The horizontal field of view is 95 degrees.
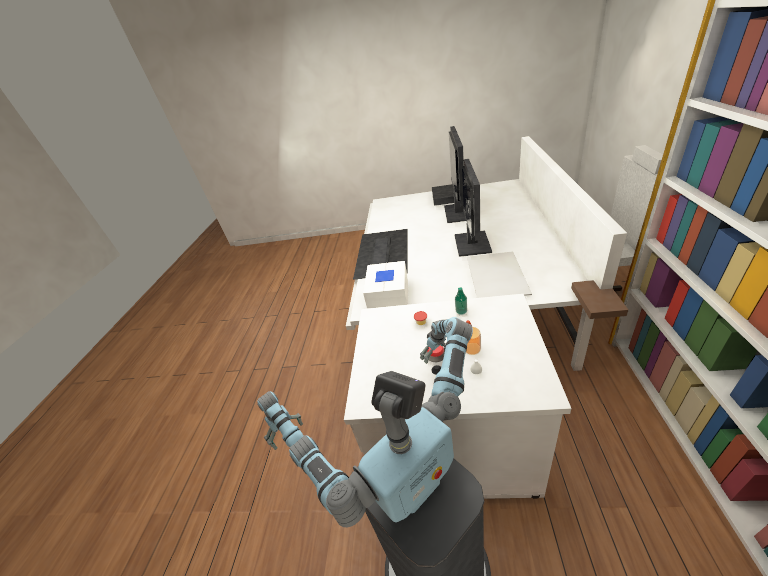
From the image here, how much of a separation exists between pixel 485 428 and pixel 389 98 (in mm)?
3830

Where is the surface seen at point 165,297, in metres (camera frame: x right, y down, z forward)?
(-2.842, 0.124, 4.606)

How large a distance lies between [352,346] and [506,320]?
169.3 cm

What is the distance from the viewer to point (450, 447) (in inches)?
43.45

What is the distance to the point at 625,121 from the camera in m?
3.419

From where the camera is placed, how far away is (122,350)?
3.864 meters

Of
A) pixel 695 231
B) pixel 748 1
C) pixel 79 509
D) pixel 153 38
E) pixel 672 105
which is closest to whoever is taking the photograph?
pixel 748 1

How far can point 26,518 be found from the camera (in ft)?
8.218

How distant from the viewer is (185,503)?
239.5cm

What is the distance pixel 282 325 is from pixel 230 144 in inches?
101.07

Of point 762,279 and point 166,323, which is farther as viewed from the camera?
point 166,323

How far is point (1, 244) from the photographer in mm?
4339

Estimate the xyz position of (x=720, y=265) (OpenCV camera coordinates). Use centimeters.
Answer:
(165.0, -11.0, 173.6)

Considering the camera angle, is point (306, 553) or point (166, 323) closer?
point (306, 553)

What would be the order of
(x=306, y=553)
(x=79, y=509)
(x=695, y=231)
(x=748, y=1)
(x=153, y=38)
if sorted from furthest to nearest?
(x=153, y=38), (x=79, y=509), (x=306, y=553), (x=695, y=231), (x=748, y=1)

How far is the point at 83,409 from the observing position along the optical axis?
128.23 inches

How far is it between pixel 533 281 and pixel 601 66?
9.656 ft

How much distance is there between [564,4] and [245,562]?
17.613ft

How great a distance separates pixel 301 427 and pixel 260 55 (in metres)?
3.948

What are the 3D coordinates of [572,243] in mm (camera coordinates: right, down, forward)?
(1350, -319, 2536)

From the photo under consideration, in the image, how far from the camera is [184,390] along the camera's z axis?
3229 millimetres

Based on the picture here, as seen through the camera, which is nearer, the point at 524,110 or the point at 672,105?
the point at 672,105

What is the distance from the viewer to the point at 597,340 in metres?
2.884
